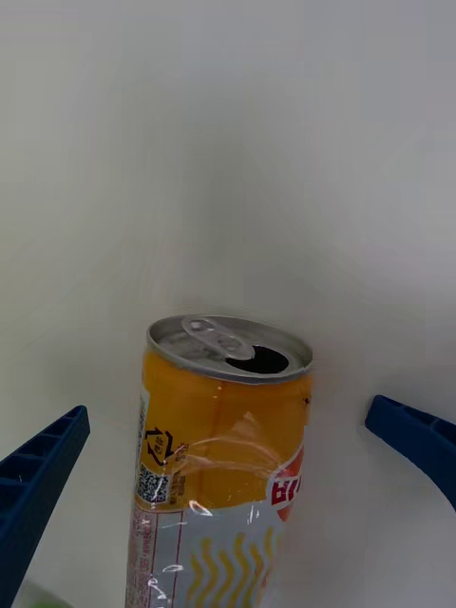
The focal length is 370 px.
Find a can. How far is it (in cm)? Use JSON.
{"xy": [220, 438], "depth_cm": 9.7}
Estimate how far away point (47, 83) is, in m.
0.154
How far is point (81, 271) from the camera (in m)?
0.164
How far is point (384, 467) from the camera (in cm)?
13.2
